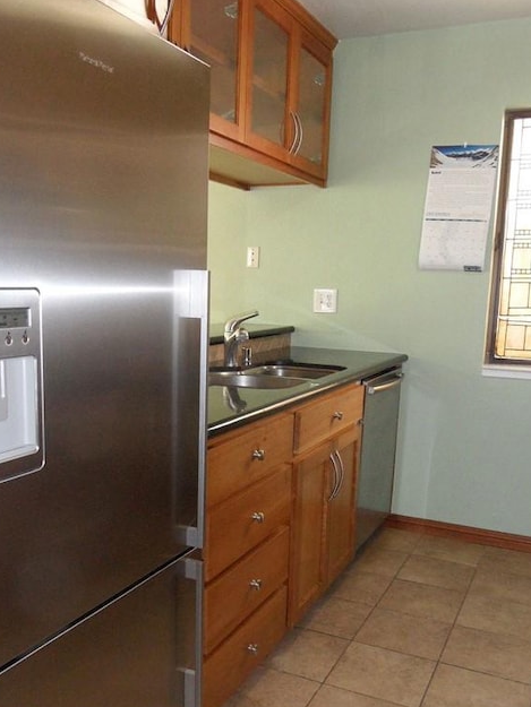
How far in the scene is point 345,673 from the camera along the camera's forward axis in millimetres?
2260

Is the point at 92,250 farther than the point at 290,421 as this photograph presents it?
No

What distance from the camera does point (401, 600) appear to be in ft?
9.21

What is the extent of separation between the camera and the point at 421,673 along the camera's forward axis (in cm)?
228

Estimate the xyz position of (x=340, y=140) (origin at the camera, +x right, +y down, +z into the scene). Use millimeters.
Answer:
(353, -1009, 3533)

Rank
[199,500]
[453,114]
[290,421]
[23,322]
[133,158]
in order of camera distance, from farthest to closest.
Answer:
[453,114], [290,421], [199,500], [133,158], [23,322]

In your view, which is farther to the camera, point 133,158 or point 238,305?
point 238,305

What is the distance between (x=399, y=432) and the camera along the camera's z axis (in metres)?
3.55

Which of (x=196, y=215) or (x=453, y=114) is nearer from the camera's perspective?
(x=196, y=215)

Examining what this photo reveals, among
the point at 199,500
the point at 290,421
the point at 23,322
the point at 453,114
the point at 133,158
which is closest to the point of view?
the point at 23,322

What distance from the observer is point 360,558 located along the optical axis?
10.5 feet

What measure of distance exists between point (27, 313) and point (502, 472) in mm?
2810

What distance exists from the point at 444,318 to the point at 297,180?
937 millimetres

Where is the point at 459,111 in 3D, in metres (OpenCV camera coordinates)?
(0.86, -1.07, 3.34)

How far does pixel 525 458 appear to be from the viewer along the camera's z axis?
132 inches

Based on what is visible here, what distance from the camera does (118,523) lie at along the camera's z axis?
1.31 meters

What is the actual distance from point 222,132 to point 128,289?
1254 mm

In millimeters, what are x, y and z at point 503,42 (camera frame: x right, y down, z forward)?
(1017, -1330, 3239)

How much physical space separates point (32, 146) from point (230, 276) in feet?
8.34

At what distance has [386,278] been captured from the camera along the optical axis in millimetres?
3514

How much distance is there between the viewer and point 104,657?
130 cm

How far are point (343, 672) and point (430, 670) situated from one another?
289 mm

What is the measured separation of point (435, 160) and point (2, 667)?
293cm
